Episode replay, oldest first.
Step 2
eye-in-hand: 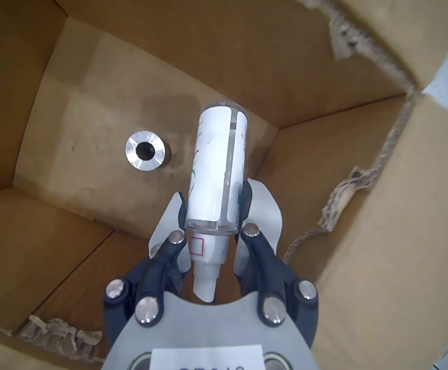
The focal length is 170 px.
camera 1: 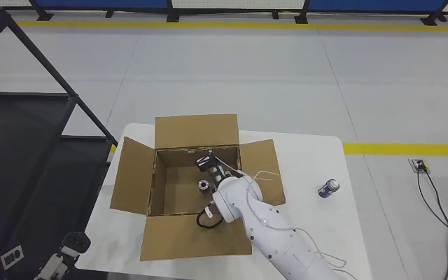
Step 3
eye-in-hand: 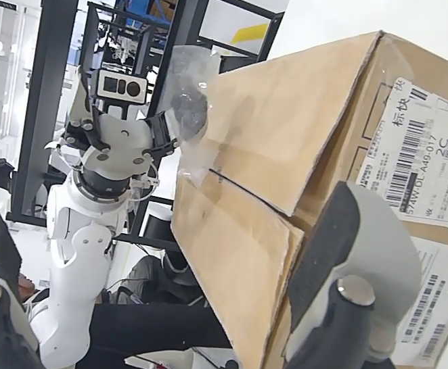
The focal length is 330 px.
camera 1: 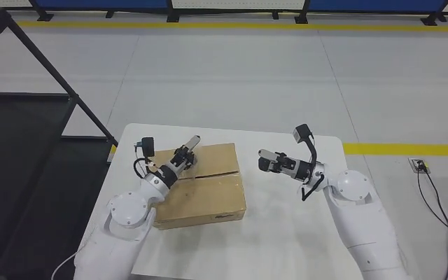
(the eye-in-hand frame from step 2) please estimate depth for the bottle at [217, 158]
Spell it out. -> four inches
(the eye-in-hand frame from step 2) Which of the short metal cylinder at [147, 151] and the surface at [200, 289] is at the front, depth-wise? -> the surface at [200, 289]
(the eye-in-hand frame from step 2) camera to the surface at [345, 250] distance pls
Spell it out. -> four inches
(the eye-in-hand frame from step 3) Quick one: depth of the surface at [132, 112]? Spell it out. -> fifteen inches
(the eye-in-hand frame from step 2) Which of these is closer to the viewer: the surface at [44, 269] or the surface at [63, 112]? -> the surface at [44, 269]
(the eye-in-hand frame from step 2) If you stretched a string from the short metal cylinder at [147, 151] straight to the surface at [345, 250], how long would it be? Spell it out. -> eight inches
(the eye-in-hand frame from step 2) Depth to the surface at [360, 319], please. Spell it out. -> four inches
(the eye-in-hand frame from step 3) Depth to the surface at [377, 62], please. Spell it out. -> eight inches
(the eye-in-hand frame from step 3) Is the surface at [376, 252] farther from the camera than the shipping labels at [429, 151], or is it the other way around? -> the shipping labels at [429, 151]
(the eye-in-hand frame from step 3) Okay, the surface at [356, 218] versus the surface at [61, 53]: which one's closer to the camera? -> the surface at [356, 218]
